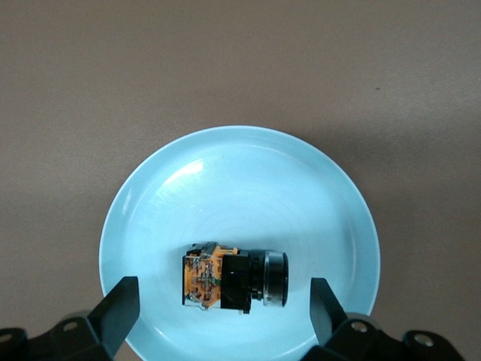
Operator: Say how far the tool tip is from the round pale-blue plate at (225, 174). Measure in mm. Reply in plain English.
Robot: 77 mm, roughly.
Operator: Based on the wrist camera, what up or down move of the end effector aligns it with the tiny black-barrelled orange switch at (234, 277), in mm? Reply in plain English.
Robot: Looks like 3 mm up.
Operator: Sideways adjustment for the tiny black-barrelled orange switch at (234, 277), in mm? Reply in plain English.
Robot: Best guess: 5 mm right.
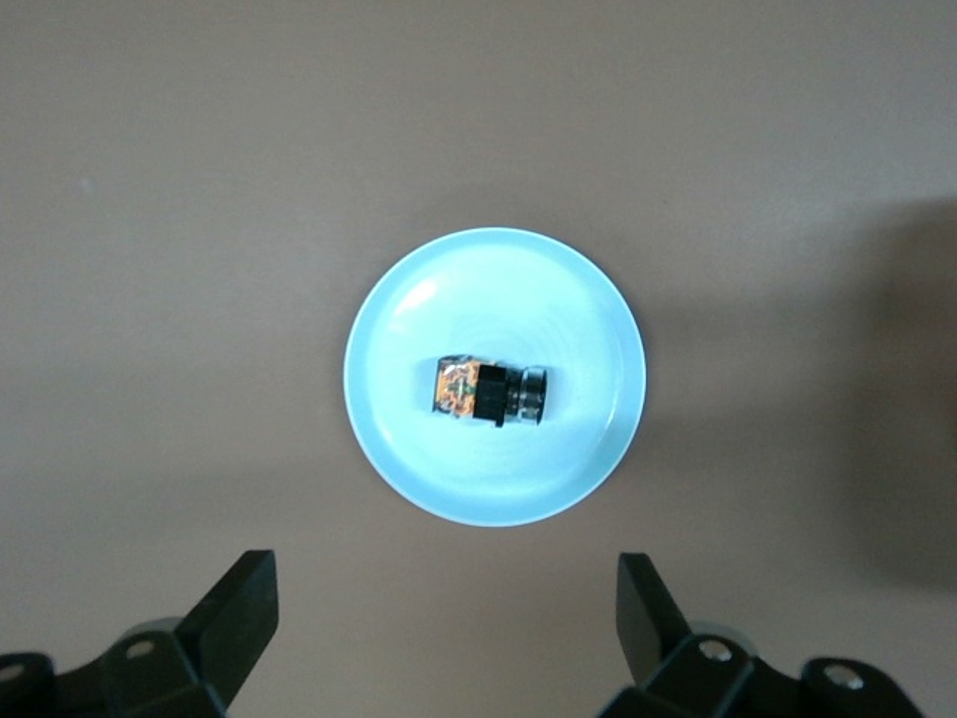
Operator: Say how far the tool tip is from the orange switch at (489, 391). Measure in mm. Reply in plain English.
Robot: 187 mm, roughly.
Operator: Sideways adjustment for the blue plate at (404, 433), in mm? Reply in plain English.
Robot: Best guess: 41 mm left.
